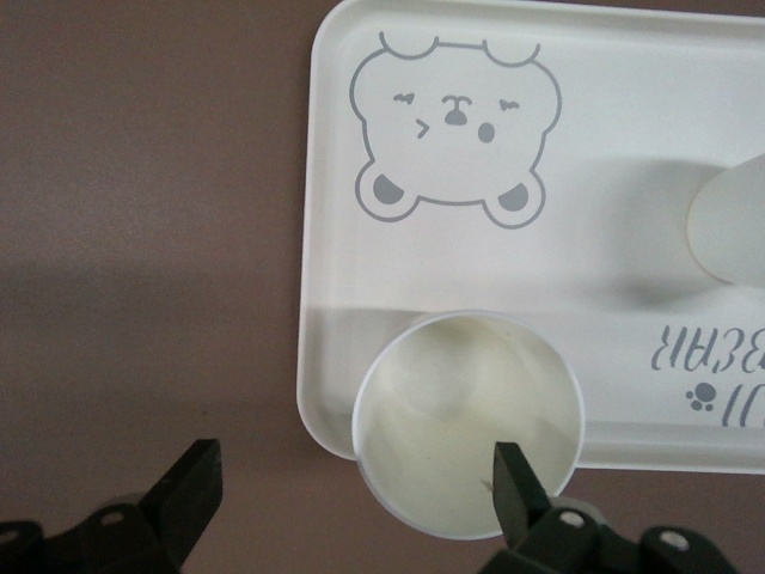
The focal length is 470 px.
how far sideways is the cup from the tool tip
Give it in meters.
Right by 0.051 metres

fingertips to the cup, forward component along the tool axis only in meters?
~0.068 metres

